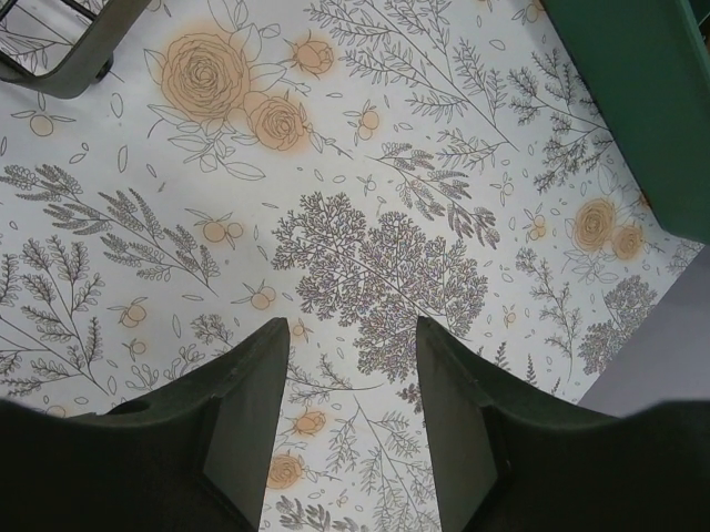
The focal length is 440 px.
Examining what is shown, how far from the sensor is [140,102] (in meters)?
0.207

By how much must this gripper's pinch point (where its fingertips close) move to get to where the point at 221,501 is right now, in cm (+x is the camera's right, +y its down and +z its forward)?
(-2.2, 2.1, -7.4)

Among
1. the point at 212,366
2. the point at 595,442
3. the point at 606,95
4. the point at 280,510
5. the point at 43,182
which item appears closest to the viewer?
the point at 595,442

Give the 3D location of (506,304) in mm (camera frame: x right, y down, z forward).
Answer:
(109, 24, 313)

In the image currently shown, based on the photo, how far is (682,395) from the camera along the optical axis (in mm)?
340

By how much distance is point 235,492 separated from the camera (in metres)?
0.084

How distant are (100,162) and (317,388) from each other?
0.582 feet

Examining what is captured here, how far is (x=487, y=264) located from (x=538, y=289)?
52mm

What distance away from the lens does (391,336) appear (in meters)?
0.288

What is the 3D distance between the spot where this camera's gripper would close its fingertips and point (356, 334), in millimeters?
132

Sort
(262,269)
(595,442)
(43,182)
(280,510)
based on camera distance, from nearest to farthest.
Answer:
1. (595,442)
2. (43,182)
3. (262,269)
4. (280,510)

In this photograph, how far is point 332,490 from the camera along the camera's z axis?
30.7 centimetres

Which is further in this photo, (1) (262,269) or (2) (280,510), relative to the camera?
(2) (280,510)

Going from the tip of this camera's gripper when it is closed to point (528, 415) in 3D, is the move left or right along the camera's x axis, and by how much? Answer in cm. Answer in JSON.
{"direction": "right", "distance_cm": 2.8}

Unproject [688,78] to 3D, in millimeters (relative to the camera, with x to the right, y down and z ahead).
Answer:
(168, -97, 218)

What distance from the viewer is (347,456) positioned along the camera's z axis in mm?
304

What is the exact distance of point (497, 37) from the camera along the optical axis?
0.256m

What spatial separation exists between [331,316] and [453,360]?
17.4 centimetres

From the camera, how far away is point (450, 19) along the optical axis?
0.803ft

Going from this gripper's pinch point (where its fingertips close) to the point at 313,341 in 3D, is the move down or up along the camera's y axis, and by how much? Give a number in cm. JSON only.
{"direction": "down", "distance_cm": 2.5}

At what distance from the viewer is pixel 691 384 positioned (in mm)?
342

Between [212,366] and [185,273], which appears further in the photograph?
[185,273]

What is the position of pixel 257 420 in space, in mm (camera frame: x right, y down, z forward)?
(-23, 35, 101)

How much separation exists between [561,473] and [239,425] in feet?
0.195

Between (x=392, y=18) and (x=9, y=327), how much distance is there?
0.832ft

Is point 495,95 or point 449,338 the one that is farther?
point 495,95

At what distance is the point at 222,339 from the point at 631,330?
1.085 feet
